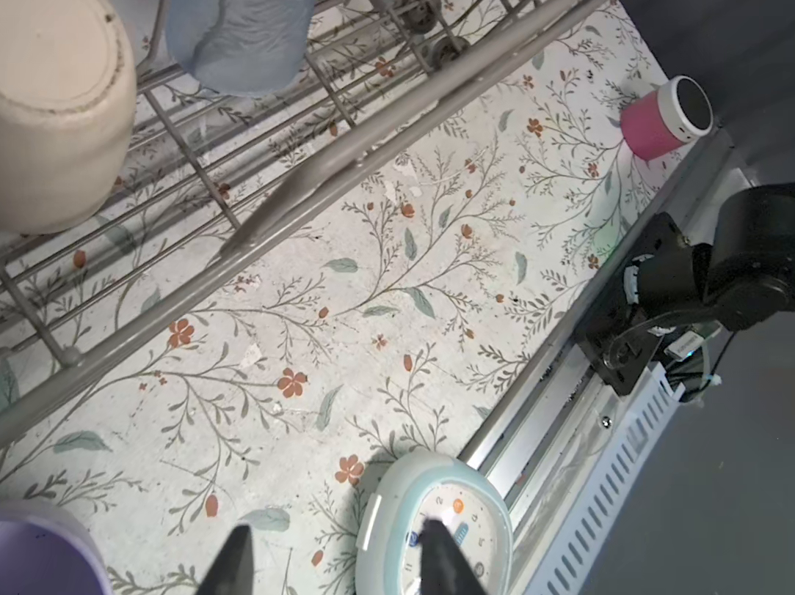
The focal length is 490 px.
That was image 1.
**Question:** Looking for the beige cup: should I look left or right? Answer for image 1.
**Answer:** left

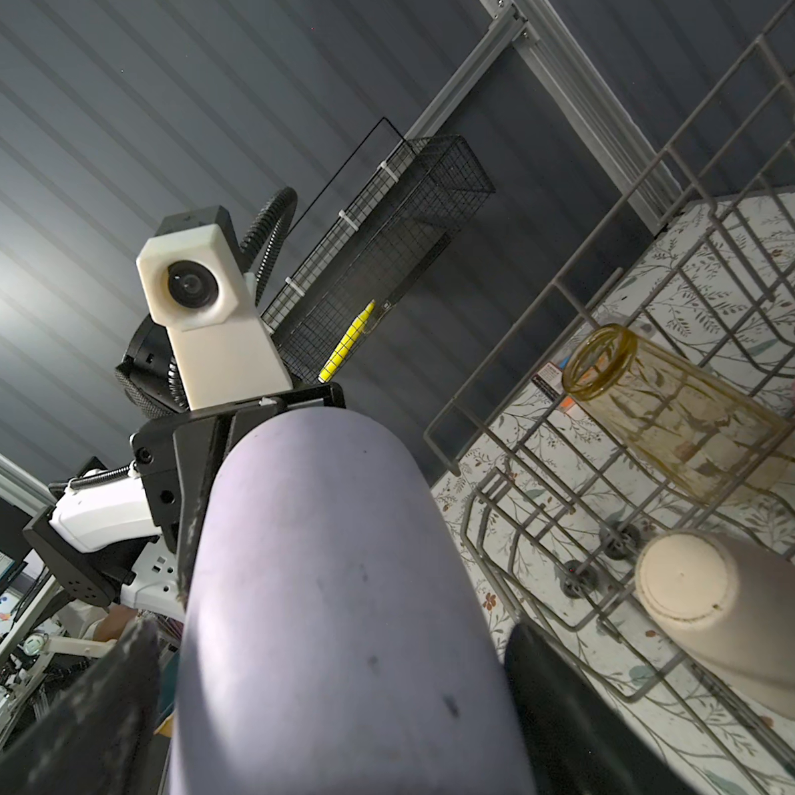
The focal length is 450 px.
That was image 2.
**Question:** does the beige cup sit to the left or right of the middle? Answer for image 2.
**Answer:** right

